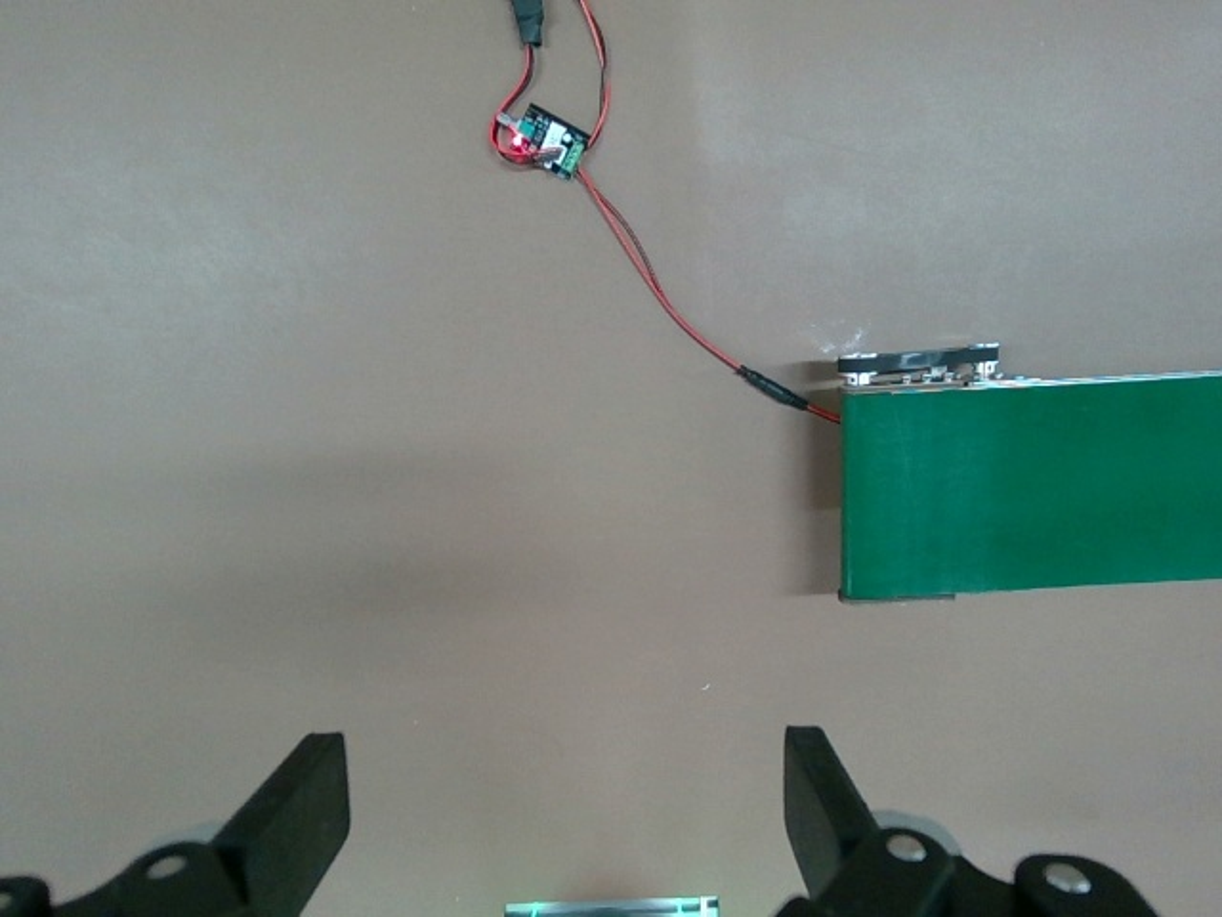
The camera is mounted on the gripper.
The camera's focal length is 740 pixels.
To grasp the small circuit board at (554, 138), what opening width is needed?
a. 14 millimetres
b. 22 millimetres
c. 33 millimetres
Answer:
c
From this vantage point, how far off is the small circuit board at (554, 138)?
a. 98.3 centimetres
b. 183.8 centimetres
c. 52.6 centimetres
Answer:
c
